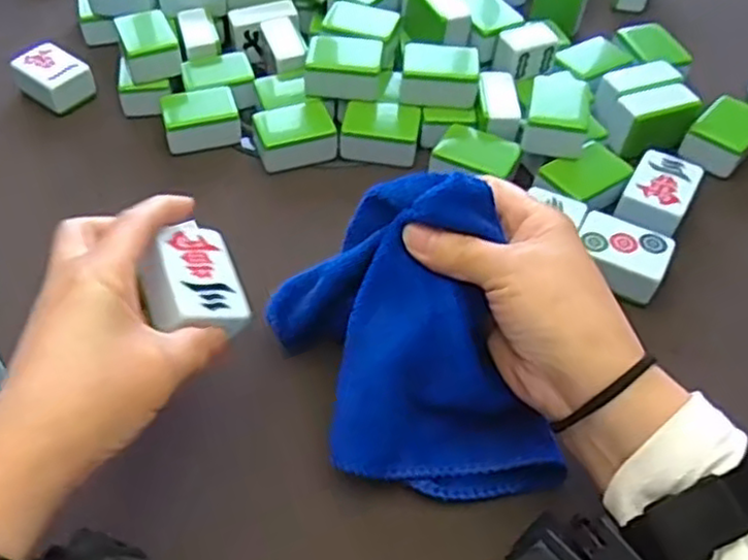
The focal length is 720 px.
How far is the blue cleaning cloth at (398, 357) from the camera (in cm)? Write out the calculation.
Opposite edges: (381, 182), (466, 501)
Actual span ≈ 15.8 cm
Apparent span = √((466 - 381)² + (501 - 182)²) = 330 px
Distance = focal length × actual span / apparent span = 720 × 15.8 / 330 = 34.5 cm
